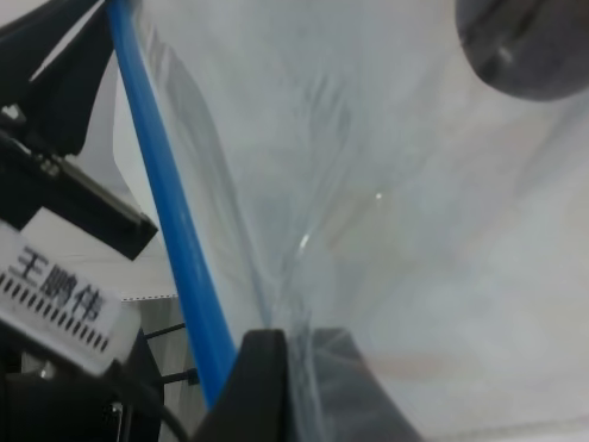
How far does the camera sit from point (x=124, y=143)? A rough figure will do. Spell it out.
Eighty-three centimetres
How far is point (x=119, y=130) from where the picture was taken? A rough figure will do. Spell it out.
Eighty-six centimetres
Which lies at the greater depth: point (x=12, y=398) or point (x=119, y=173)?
Point (x=119, y=173)
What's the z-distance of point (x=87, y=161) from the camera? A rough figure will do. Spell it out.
Ninety-five centimetres
